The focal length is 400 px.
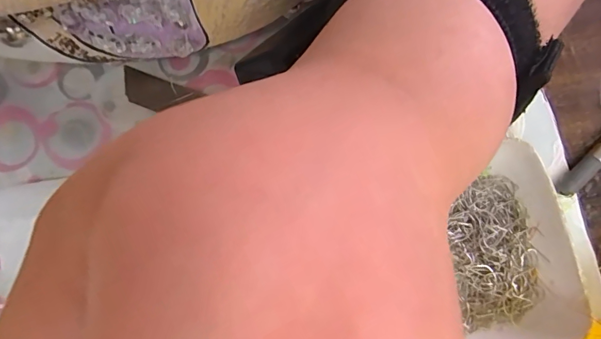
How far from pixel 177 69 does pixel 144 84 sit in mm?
19

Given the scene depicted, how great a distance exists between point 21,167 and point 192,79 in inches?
3.85

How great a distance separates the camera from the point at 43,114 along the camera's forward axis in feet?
0.738

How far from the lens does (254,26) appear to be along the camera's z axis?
19.0 centimetres

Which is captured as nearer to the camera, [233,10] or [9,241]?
[233,10]

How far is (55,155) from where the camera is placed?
0.723ft

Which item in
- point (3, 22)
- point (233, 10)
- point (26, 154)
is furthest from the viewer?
point (26, 154)

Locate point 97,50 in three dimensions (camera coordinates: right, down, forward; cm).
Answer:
(-9.7, -5.7, 20.6)

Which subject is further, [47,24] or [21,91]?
[21,91]

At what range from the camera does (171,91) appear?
0.218 m

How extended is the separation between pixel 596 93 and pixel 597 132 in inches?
0.84

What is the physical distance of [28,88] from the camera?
0.745 feet

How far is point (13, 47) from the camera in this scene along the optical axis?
20.7 cm

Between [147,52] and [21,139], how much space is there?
84 millimetres

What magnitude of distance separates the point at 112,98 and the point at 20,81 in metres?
0.050

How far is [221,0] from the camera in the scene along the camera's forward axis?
17.0cm

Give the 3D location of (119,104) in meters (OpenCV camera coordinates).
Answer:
(-0.094, -0.034, 0.222)

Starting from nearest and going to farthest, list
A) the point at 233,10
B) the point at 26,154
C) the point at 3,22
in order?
1. the point at 233,10
2. the point at 3,22
3. the point at 26,154

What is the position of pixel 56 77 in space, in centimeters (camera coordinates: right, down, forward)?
(-12.8, -4.8, 22.7)

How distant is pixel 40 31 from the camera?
200mm

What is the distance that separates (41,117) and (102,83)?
0.036m

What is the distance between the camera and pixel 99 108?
22.2cm
